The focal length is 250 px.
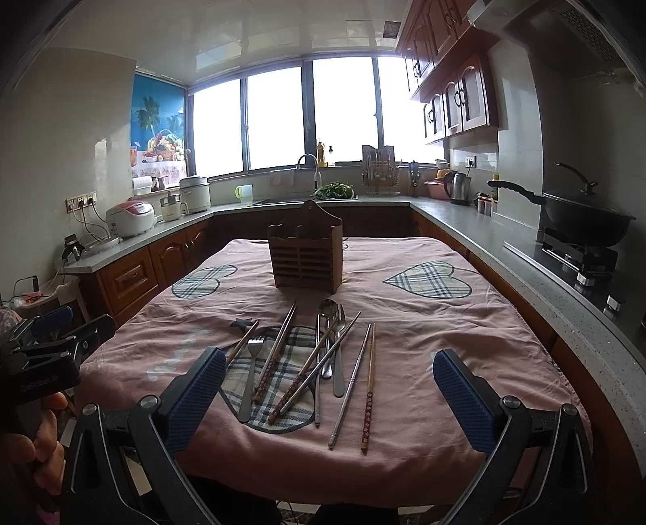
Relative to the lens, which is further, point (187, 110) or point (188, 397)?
point (187, 110)

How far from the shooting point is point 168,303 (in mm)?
480

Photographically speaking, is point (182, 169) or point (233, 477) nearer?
point (233, 477)

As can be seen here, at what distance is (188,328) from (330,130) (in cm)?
224.9

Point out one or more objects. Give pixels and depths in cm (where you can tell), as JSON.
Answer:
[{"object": "pink tablecloth", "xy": [424, 335], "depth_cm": 35.3}, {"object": "wok", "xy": [582, 218]}, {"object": "brown wooden utensil holder", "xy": [306, 252], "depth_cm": 50.2}, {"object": "spoon", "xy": [328, 309], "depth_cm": 43.6}]

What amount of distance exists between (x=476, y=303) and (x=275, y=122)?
2.42 metres

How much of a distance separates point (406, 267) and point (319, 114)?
2090 millimetres

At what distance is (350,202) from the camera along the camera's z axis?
5.176ft

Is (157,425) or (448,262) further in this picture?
(448,262)

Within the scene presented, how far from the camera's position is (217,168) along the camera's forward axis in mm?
2298

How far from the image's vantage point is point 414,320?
38.6 centimetres

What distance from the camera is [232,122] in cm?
209.1

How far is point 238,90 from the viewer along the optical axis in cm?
193.3

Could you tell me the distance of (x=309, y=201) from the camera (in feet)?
1.73

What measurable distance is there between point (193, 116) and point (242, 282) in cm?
265.6

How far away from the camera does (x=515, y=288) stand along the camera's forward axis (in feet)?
1.37

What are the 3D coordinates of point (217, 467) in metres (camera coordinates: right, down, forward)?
(-0.114, 0.195, 0.180)

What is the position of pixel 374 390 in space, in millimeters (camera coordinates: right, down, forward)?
(55, 136, 275)
